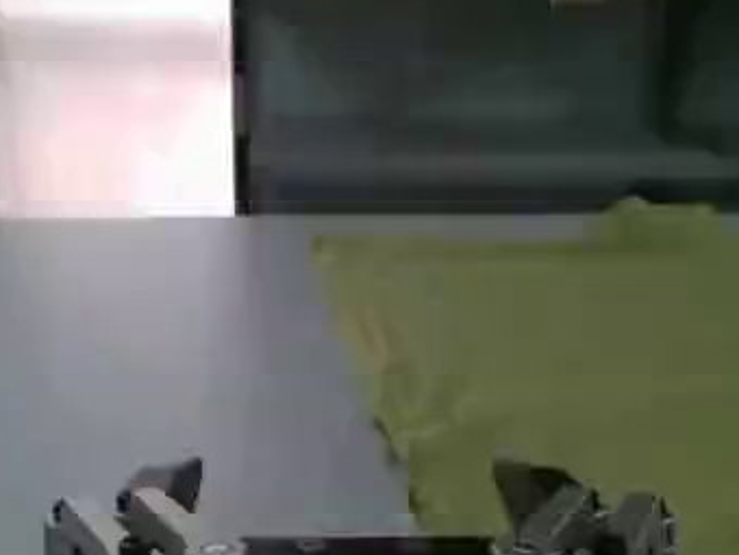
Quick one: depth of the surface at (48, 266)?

0.547 m.

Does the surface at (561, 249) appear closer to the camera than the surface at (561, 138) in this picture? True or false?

True.

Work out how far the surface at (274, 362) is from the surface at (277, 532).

0.147 m.

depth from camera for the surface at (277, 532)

0.287 m.

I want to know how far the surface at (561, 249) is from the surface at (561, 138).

0.911 m.

